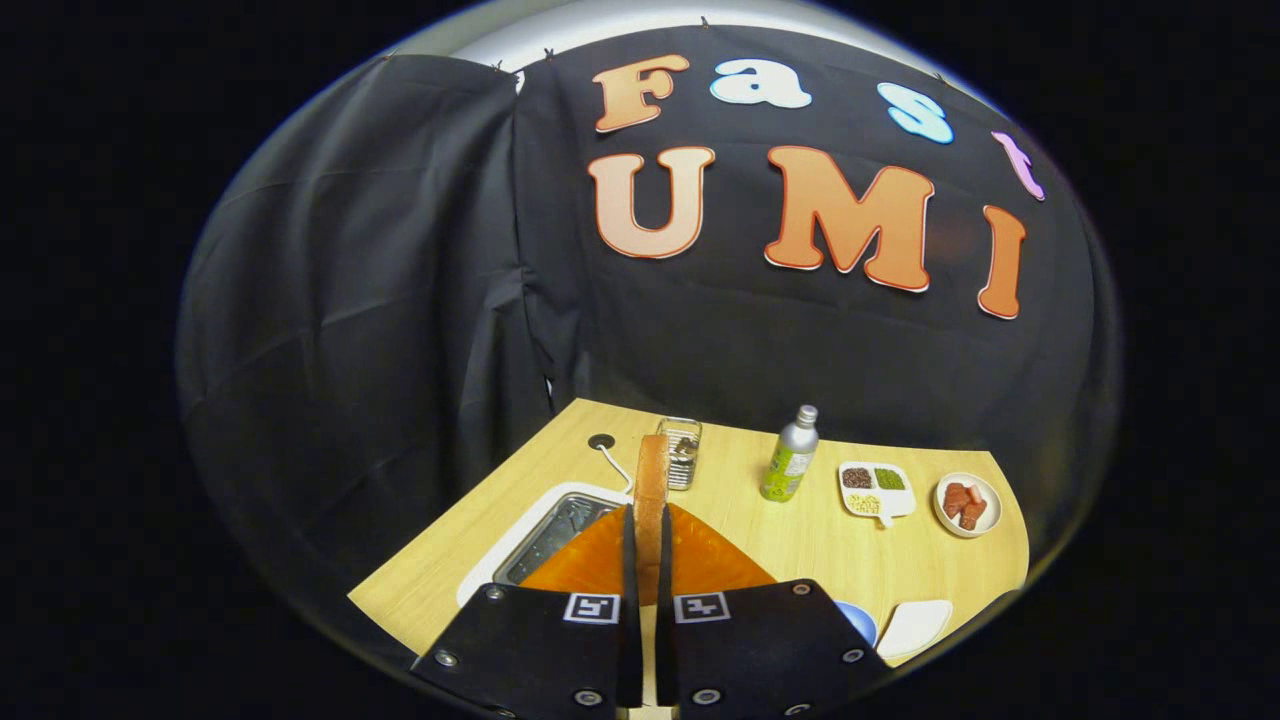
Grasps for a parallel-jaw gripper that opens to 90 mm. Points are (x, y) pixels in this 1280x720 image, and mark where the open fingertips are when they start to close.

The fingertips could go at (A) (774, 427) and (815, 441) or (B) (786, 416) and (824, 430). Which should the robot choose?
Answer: B

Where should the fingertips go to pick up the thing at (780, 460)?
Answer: [[782, 420], [824, 431]]

